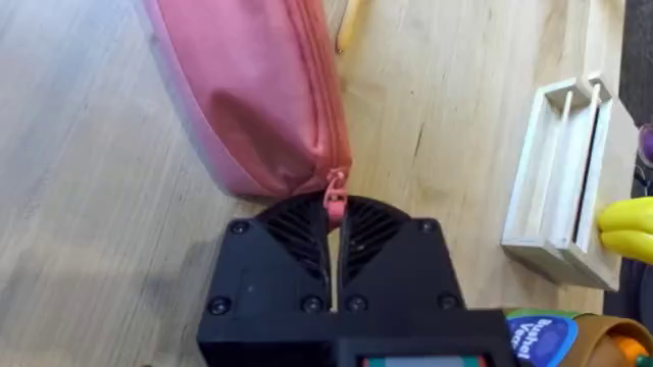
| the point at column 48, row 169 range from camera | 0.19 m |
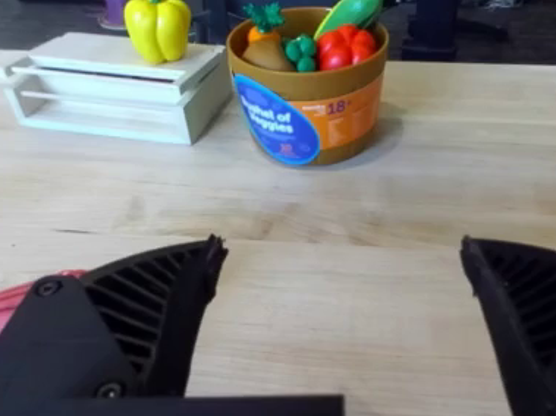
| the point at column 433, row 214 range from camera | 0.42 m |
